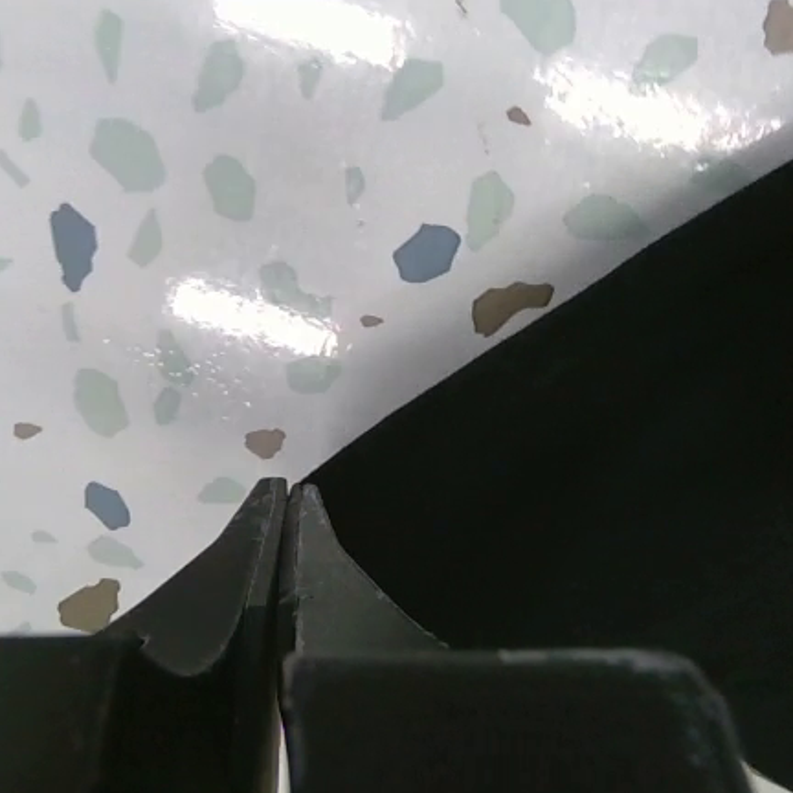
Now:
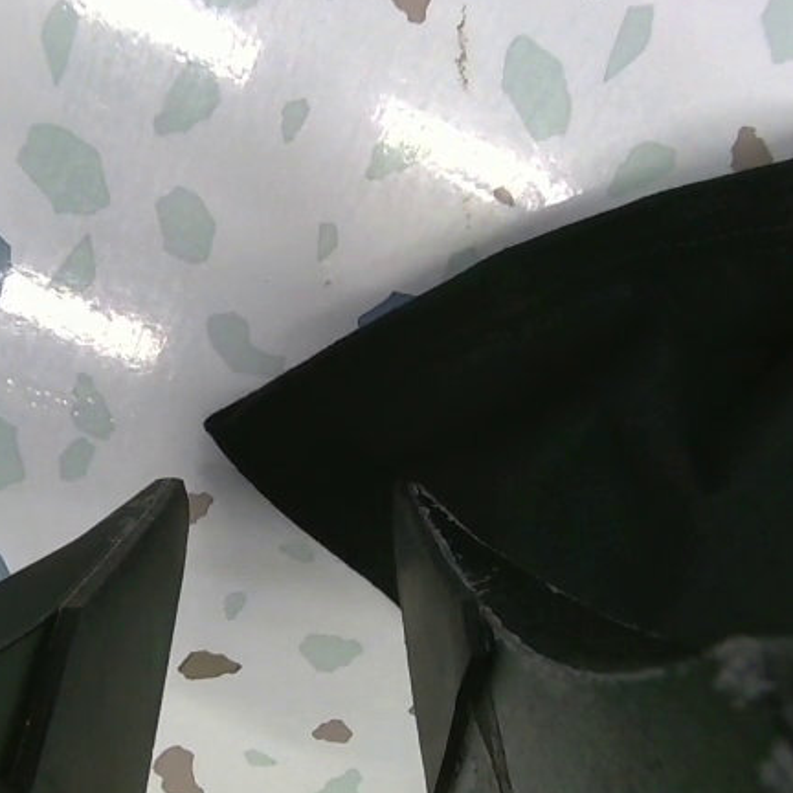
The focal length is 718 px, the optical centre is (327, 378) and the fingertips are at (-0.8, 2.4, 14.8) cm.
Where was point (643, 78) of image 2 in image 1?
out of view
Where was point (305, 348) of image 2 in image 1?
[349, 289]
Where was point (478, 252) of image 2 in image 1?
[500, 176]
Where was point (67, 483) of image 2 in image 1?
[161, 427]
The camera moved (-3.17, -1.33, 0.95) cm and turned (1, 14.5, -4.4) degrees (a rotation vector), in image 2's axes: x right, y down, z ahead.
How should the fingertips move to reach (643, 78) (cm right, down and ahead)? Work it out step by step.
In image 1: out of view, so can't triangulate
Depth ~ 14.3 cm
Right of the camera ~ 6.4 cm
Down from the camera ~ -6.1 cm
From the fingertips = (right, down, depth) - fingertips = (6.4, -6.1, 14.3) - (-0.8, 2.4, 14.8) = (7.2, -8.5, -0.5) cm
If I closed now, would that point be between the fingertips? no
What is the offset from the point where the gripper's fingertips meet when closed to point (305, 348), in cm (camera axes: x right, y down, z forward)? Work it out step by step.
In image 1: (349, 289)
Lens distortion: small
With the camera's turn undone = (349, 289) rotated by (-1, -14.5, 4.4) degrees = (171, 295)
Shift in x = 171 - 305 = -134 px
Pixels from centre = 171 - 327 = -156 px
Depth = (focal length * move right - pixels from centre * move ahead) / shift = (718 * (-3.17) - (-156) * 0.95) / (-134) = (-2276.06 - (-148.2)) / (-134) = -2127.86 / (-134) = 15.9 cm
Right of the camera = (x - centre x) * depth / focal length = (305 - 327) * 15.9 / 718 = -0.5 cm
Down from the camera = (y - centre y) * depth / focal length = (348 - 378) * 15.9 / 718 = -0.7 cm
From the fingertips = (right, down, depth) - fingertips = (-0.5, -0.7, 15.9) - (-0.8, 2.4, 14.8) = (0.3, -3.1, 1.1) cm
If I closed now, would that point be between the fingertips? no
